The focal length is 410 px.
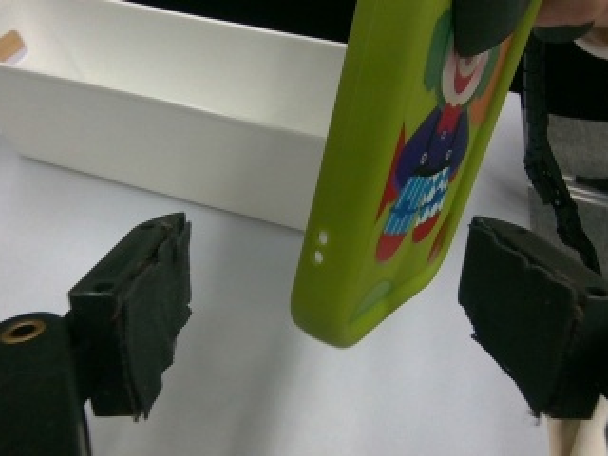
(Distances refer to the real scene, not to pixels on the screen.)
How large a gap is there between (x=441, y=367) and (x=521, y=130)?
0.255 meters

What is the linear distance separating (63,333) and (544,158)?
0.295 metres

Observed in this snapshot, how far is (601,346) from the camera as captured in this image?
0.071 meters

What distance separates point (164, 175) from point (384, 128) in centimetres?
23.3

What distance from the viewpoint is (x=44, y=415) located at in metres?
0.047

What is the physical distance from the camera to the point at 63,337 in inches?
2.37

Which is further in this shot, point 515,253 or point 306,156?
point 306,156

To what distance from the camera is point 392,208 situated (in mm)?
93

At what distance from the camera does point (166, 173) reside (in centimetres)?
28.0

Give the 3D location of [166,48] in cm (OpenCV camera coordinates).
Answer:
(-10.2, -13.3, 30.2)

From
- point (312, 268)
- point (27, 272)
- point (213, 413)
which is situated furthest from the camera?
point (27, 272)

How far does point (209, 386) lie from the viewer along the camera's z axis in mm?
228

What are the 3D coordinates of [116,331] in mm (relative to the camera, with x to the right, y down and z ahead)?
(-30, 17, 65)

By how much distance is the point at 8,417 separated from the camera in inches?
1.84

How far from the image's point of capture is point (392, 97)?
2.99 inches

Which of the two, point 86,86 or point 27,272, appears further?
point 27,272

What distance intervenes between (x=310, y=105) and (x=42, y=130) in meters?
0.189

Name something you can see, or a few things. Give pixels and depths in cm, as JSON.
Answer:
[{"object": "hanging case", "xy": [399, 171], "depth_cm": 8.8}]
